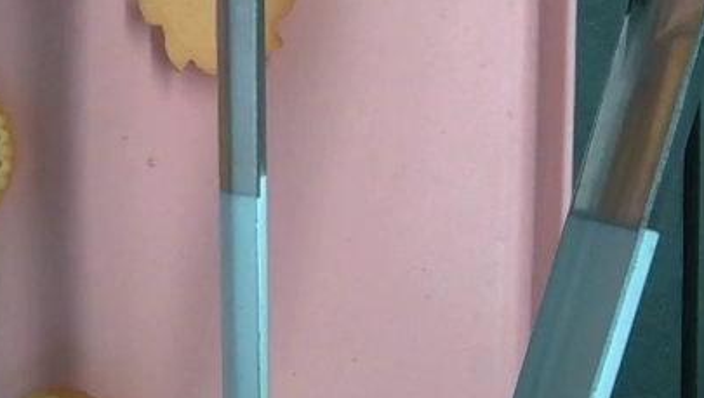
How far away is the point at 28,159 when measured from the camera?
8.30 inches

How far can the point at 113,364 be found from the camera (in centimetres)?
21.4

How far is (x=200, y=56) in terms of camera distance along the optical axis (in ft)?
0.658

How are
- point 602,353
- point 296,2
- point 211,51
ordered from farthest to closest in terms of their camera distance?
point 296,2, point 211,51, point 602,353

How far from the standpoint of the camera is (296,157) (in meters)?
0.215

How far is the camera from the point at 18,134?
8.28 inches

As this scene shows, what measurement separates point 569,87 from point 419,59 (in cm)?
4.0

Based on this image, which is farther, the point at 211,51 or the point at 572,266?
the point at 211,51

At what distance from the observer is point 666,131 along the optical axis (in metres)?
0.099

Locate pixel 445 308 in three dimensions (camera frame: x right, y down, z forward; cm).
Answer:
(2.5, 3.0, 21.8)

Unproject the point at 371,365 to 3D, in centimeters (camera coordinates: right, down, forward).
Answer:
(0.4, 4.7, 21.8)

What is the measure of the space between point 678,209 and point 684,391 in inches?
2.02

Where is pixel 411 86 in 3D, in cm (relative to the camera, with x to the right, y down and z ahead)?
(1.6, -3.2, 21.6)

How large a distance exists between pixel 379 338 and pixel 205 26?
9.9 cm

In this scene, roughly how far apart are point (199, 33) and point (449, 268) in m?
0.095

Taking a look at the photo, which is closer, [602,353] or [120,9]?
[602,353]

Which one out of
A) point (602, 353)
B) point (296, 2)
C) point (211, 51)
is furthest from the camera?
point (296, 2)

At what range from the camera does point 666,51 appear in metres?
0.099

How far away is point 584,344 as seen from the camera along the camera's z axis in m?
0.099

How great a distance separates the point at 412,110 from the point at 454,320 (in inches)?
2.36

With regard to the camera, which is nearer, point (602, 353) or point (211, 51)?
point (602, 353)

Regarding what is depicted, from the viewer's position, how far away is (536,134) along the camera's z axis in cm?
21.7

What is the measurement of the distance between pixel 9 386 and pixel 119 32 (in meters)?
0.109
